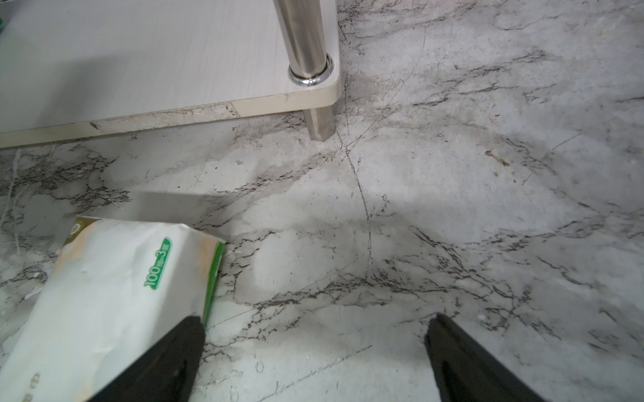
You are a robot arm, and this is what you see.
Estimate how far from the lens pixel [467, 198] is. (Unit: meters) 0.183 m
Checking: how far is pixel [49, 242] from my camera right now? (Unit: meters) 0.221 m
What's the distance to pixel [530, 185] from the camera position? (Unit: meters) 0.180 m
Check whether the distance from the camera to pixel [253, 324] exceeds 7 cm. yes
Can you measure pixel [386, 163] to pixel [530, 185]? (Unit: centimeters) 10.4 cm
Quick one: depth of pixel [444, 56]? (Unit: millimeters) 235 mm
